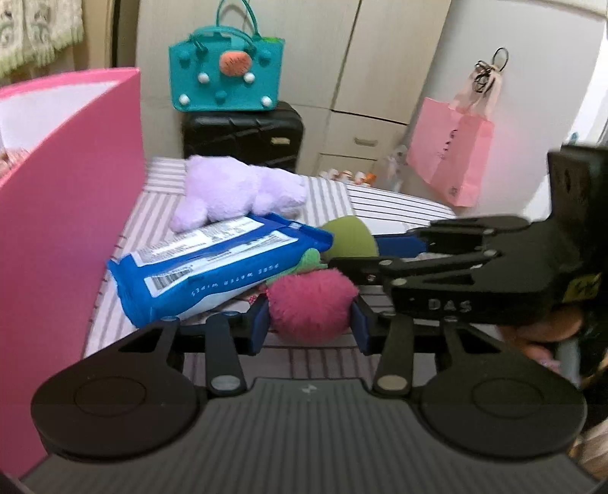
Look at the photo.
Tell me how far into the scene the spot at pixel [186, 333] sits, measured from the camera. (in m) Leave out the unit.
0.09
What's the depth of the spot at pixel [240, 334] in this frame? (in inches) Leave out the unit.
4
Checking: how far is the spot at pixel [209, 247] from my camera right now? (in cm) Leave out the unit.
16
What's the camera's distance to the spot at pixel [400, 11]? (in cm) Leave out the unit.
71
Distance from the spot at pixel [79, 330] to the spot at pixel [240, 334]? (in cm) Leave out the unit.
11
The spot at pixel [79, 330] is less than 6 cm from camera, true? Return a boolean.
false
